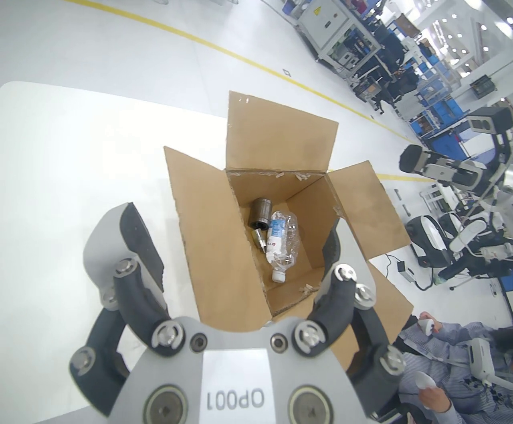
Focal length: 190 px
- If the dark metal cylinder at 261,211 and the white tag at 237,393 were lined up directly in front of the lens without changing how far each is from it, which would be at least partly hidden, the dark metal cylinder at 261,211 or the white tag at 237,393?
- the dark metal cylinder
- In a top-to-bottom list of what's in the photo, would the white tag at 237,393 be placed ahead of the dark metal cylinder at 261,211?
- no
- Rotating the picture 90 degrees counterclockwise, which would sit farther left, the white tag at 237,393 or the dark metal cylinder at 261,211?
- the dark metal cylinder
